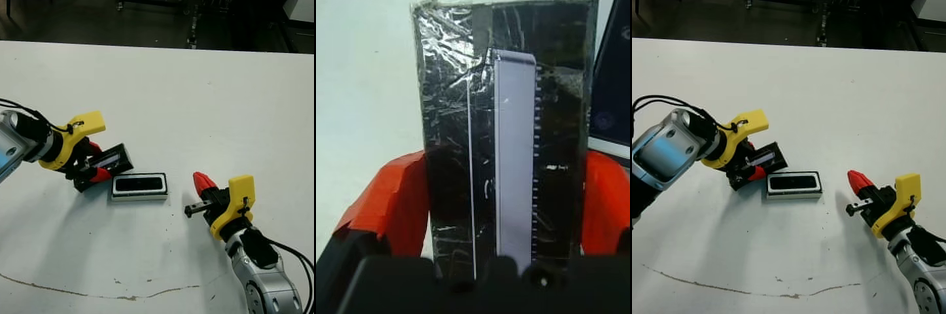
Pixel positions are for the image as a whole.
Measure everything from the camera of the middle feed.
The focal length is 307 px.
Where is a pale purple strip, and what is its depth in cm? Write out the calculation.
Location: (516, 151)
Opposite edges: (494, 161), (533, 161)
Size in the image = 533 - 494 = 39 px
Real size ≈ 1.3 cm
Distance from the camera = focal length * real size / size in the image = 307 * 1.3 / 39 = 10.2 cm
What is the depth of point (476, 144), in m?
0.106
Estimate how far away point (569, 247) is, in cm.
11.1
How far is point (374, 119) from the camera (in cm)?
16.7
